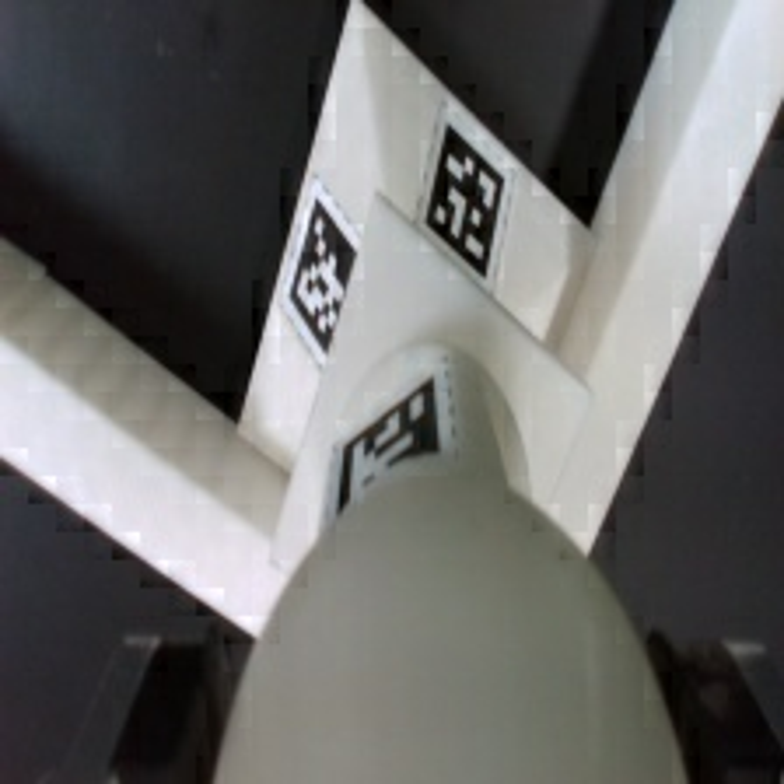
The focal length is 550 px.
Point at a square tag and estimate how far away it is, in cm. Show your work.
Pixel: (463, 204)
Endpoints: (427, 189), (506, 204)
Span in pixels = √((506 - 427)² + (204 - 189)²) = 80 px
True span ≈ 2.4 cm
Depth = focal length × true span / span in pixels = 550 × 2.4 / 80 = 16.5 cm
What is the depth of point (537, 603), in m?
0.068
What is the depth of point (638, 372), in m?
0.160
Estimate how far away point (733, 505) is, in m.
0.207
